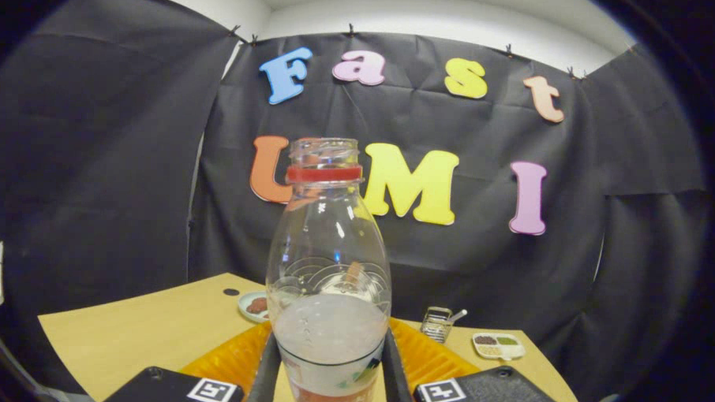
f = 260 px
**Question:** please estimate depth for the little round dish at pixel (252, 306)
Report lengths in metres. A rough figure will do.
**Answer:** 0.64 m

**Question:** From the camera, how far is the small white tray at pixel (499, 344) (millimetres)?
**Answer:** 523 mm

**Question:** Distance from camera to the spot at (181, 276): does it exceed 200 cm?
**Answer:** No

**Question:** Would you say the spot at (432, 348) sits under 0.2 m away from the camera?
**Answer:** Yes

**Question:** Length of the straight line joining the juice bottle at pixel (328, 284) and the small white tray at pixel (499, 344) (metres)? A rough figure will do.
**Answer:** 0.72 m

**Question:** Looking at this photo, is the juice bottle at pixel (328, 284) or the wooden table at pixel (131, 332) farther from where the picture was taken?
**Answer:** The wooden table

